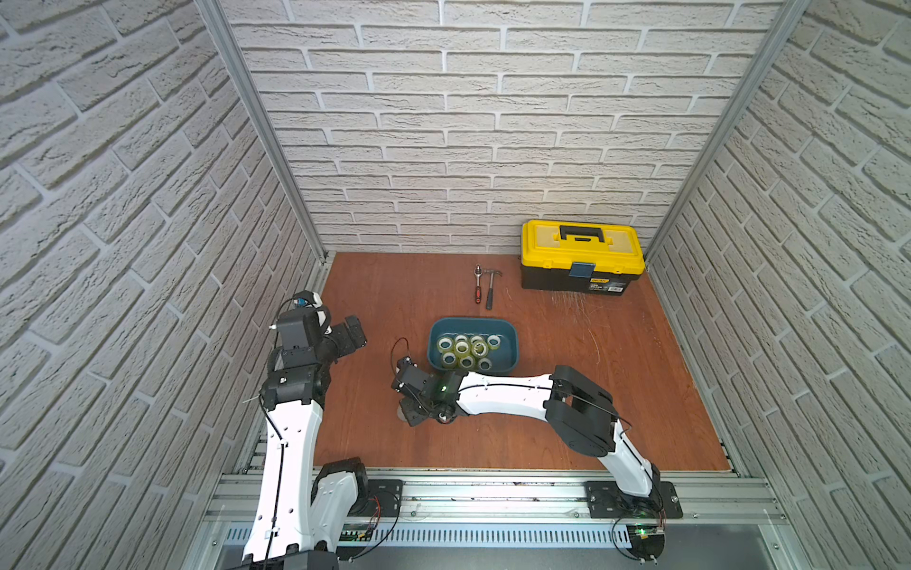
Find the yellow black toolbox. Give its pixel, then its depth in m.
(601, 258), 1.004 m
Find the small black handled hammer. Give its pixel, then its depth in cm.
(493, 272), 117.3 cm
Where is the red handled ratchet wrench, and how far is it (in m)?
(478, 270), 1.167 m
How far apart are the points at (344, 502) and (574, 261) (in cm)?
80.5
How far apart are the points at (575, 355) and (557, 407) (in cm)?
51.6
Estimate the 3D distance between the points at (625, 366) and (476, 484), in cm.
51.1
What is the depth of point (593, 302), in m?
1.107
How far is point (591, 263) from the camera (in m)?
1.001
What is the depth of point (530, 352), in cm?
99.4
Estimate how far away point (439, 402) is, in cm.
63.7
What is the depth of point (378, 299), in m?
1.107
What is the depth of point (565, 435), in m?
0.515
